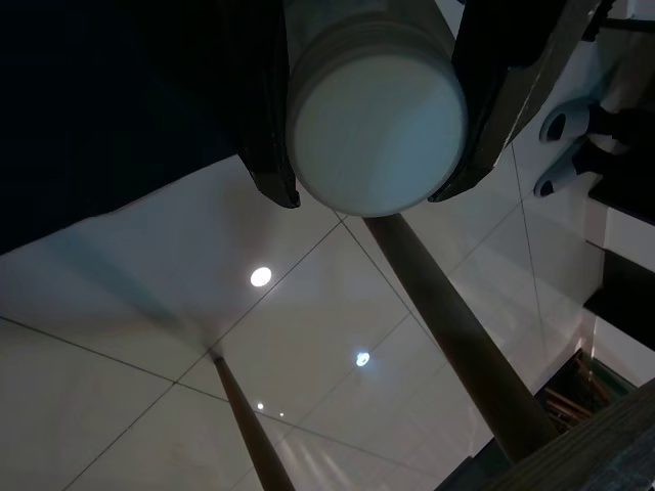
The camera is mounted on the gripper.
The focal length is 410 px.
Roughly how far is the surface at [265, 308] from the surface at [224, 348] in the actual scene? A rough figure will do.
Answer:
Somewhere around 15 centimetres.
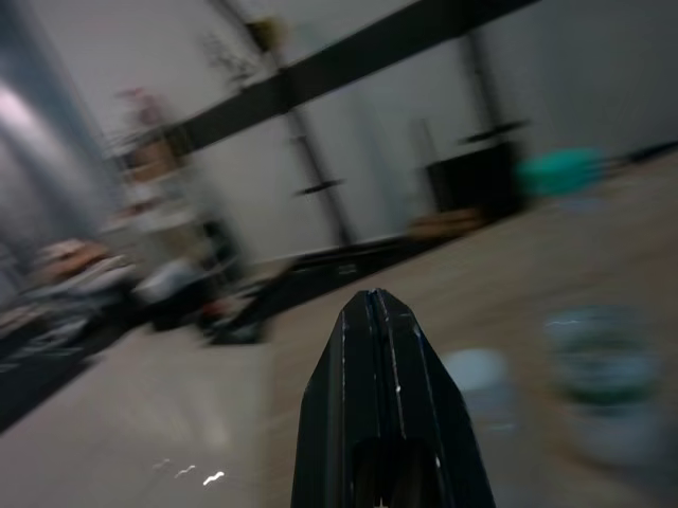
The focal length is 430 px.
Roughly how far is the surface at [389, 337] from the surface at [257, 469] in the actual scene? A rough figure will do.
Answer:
Somewhere around 38 centimetres.
